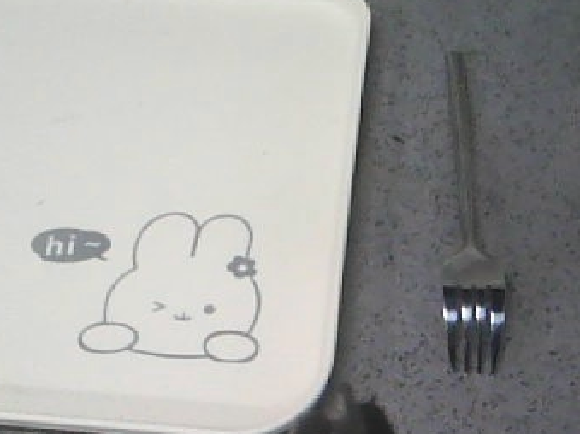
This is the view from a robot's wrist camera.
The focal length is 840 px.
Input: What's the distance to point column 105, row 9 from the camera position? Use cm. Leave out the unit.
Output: 44.7
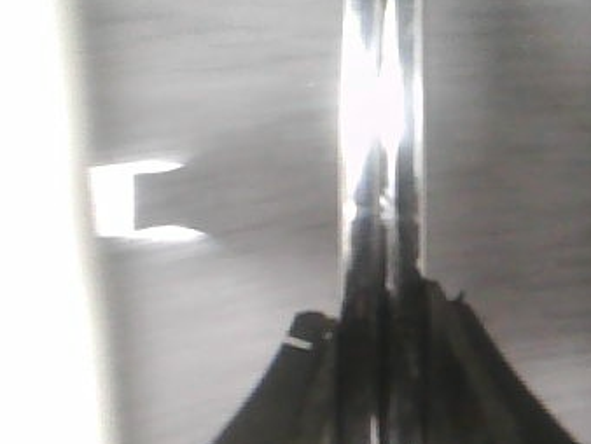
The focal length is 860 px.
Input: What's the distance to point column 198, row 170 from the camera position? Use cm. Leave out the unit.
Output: 16.5
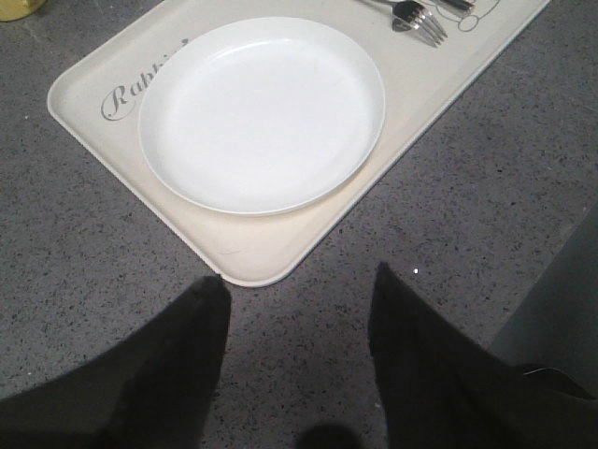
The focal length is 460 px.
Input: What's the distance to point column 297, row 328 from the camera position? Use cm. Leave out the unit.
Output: 27.9
